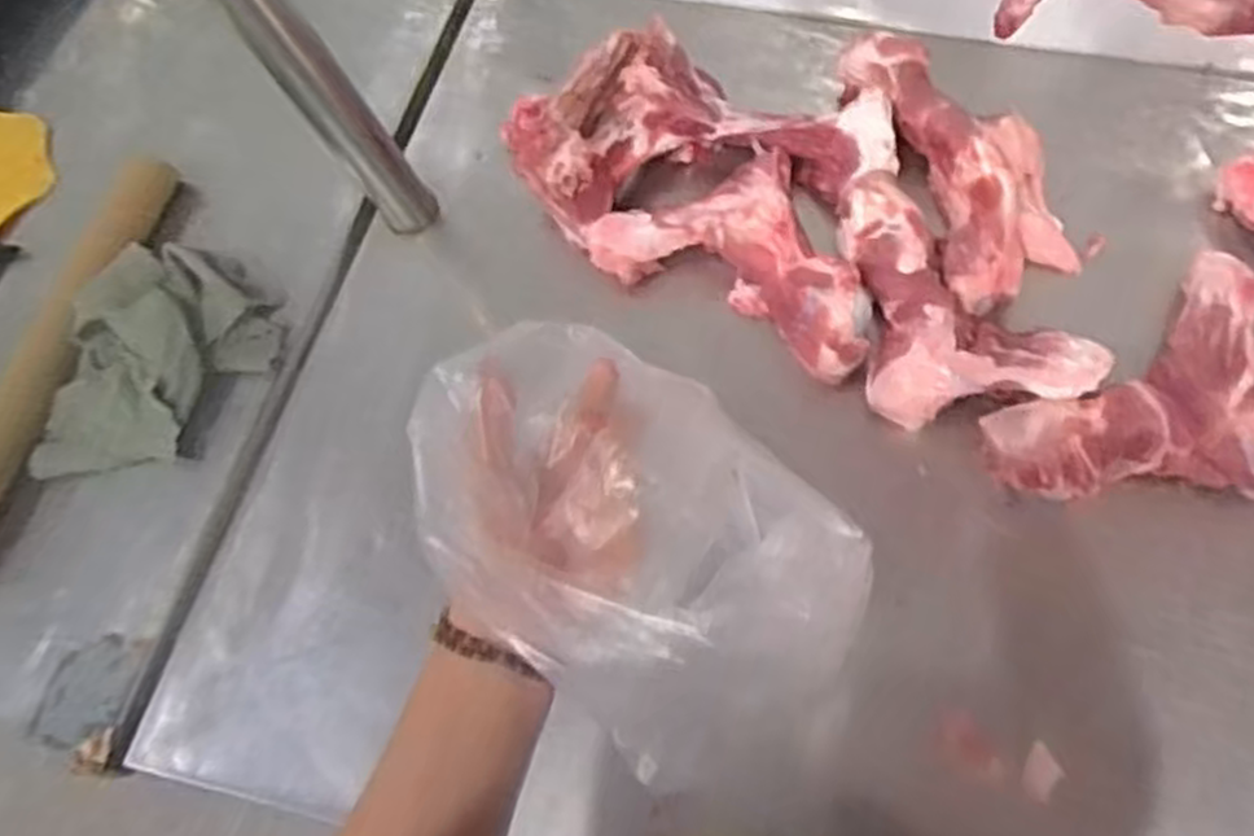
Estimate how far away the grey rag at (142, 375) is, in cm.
90.1
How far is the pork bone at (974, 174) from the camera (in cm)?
92.7
